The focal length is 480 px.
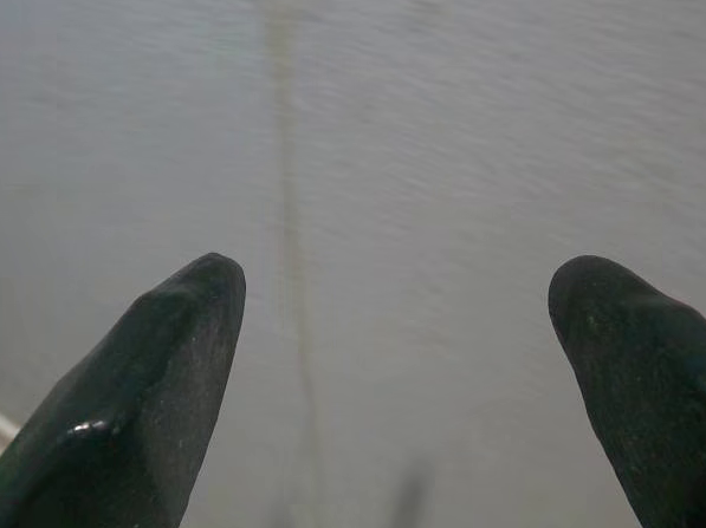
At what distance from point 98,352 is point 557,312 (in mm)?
83

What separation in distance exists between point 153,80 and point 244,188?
0.068 m

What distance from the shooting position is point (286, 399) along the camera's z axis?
33.8cm

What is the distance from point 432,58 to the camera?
6.78 inches

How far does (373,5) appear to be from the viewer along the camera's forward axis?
0.172 m

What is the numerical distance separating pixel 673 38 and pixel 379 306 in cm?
16.0

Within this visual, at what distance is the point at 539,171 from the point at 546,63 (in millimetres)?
37

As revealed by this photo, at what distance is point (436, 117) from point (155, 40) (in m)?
0.139

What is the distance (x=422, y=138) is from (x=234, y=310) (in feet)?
0.400

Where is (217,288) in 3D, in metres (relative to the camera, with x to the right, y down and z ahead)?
(-0.024, 0.004, 0.086)

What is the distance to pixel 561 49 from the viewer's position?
15.3 centimetres

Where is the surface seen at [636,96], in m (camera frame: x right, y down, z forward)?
(0.089, -0.053, 0.151)

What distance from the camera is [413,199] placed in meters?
0.206

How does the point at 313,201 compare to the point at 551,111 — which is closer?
the point at 551,111

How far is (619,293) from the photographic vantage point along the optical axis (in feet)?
0.269

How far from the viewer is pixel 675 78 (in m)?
0.145

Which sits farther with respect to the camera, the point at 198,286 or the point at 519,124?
the point at 519,124

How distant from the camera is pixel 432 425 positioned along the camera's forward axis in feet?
0.909

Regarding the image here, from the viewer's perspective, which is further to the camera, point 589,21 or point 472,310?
point 472,310

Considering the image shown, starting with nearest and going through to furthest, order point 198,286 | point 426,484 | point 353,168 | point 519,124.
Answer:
point 198,286 < point 519,124 < point 353,168 < point 426,484

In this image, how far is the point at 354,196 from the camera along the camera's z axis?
220 millimetres

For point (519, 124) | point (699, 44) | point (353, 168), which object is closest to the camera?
point (699, 44)

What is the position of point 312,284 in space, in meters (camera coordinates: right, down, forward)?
(-0.022, 0.011, 0.262)
